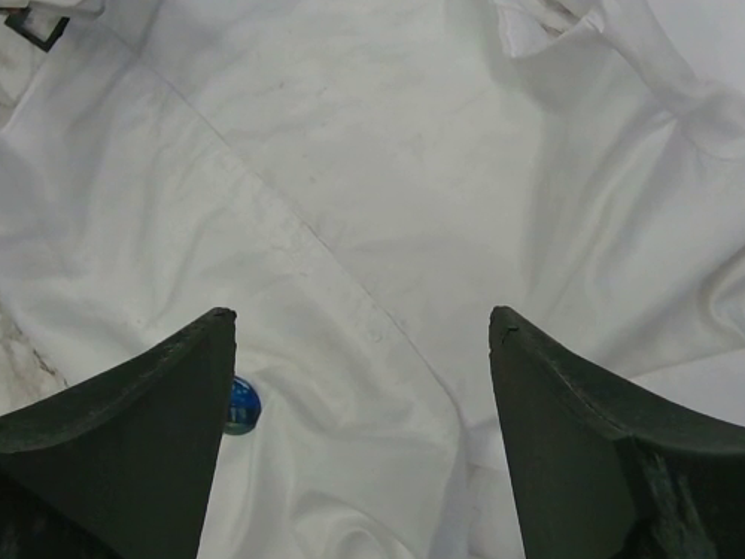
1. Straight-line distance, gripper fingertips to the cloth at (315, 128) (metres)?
I'd put it at 0.282 metres.
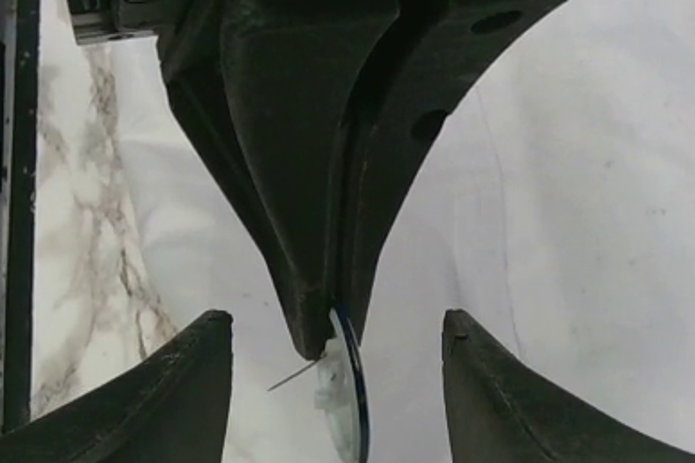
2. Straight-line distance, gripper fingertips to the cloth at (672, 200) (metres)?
I'd put it at 0.251 metres.
